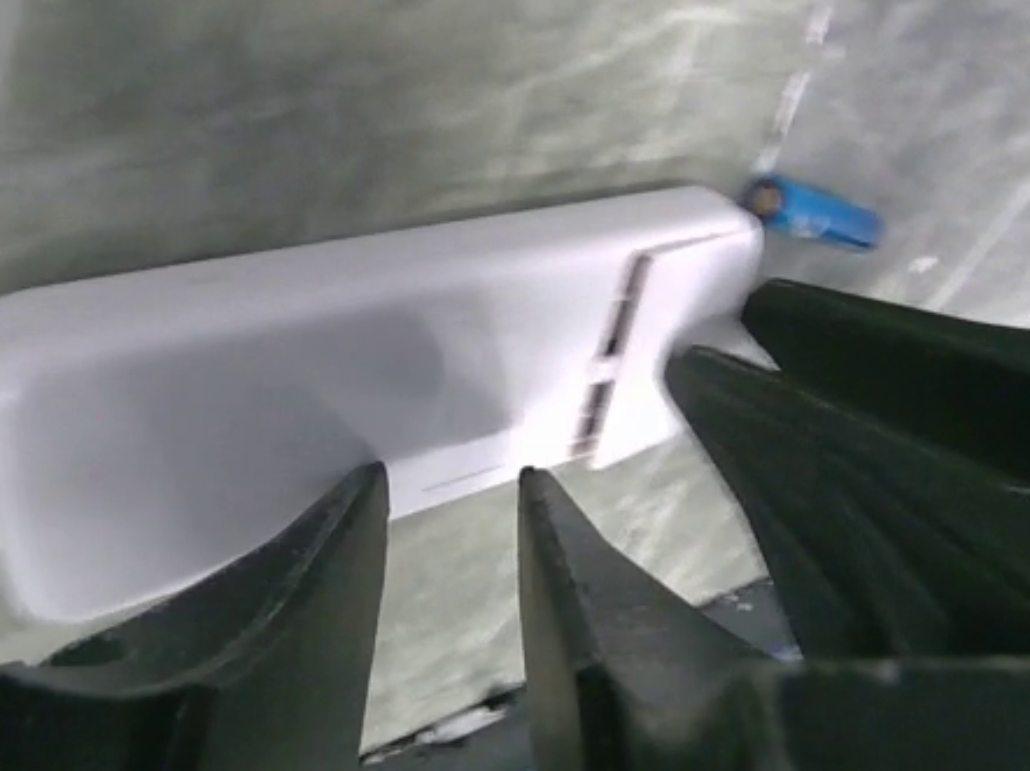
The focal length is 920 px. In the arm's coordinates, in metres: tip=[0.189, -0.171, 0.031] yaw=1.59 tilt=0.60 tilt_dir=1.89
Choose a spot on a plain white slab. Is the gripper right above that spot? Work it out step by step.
Plain white slab: at (157, 415)
Spot straight below the gripper: (425, 456)
Offset right in the image: about -0.038 m
Offset up in the image: about 0.030 m
Image right, in the arm's axes = (cos(yaw), sin(yaw)) = (cos(1.59), sin(1.59)) = (-0.019, 1.000)
Image up, in the arm's axes = (-sin(yaw), cos(yaw)) = (-1.000, -0.019)
Move = offset right * image right + offset up * image up = -0.038 * (-0.019, 1.000) + 0.030 * (-1.000, -0.019) = (-0.029, -0.039) m
New position = tip + move = (0.189, -0.171) + (-0.029, -0.039) = (0.160, -0.210) m
Distance to move = sqrt((-0.029)^2 + (-0.039)^2) = 0.049 m
Lined up (within 0.02 m)? 0.049 >= 0.02, so no
